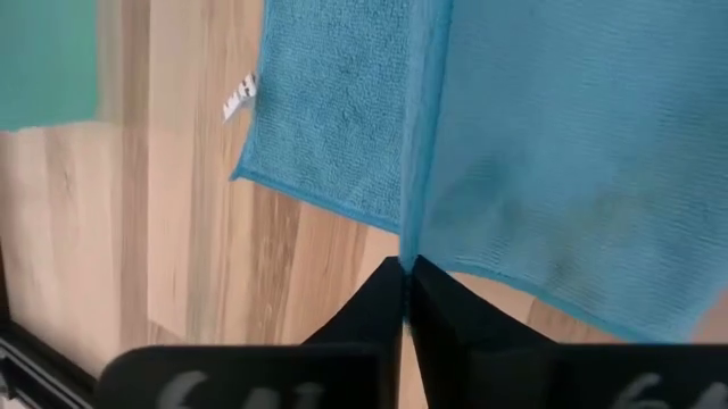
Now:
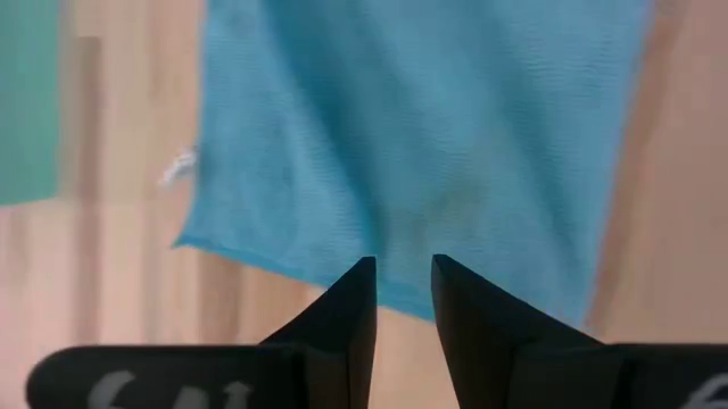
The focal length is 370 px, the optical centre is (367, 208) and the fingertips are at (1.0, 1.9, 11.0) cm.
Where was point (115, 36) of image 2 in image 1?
out of view
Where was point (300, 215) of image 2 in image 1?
[368, 158]
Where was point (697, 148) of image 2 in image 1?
out of view
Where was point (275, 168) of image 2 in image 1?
[342, 107]
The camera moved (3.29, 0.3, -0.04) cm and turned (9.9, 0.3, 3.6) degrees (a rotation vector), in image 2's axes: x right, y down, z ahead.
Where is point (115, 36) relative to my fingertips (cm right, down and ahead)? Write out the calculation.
Same point in image 1: out of view, so can't triangulate
Depth: about 23.9 cm
Right of the camera: about -16.5 cm
Down from the camera: about -11.3 cm
From the fingertips = (right, down, depth) - fingertips = (-16.5, -11.3, 23.9) - (1.0, 1.9, 11.0) = (-17.5, -13.2, 12.9) cm
Is that point where the fingertips would close? no
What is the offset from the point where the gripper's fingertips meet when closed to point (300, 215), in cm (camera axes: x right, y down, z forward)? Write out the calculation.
Same point in image 1: (368, 158)
Lens distortion: small
Corrected for the turn = (368, 158) rotated by (-9.9, -0.3, -3.6) degrees = (365, 222)
Disparity in x = 365 - 300 = 65 px
Pixels from centre = 365 - 367 = -2 px
Depth = (focal length * move right - pixels from centre * move ahead) / disparity = (370 * 3.29 - (-2) * (-0.04)) / 65 = (1217.3 - 0.08) / 65 = 1217.22 / 65 = 18.7 cm
Right of the camera = (x - centre x) * depth / focal length = (300 - 367) * 18.7 / 370 = -3.4 cm
Down from the camera = (y - centre y) * depth / focal length = (215 - 208) * 18.7 / 370 = 0.4 cm
From the fingertips = (right, down, depth) - fingertips = (-3.4, 0.4, 18.7) - (1.0, 1.9, 11.0) = (-4.4, -1.5, 7.7) cm
Is that point where the fingertips would close? no
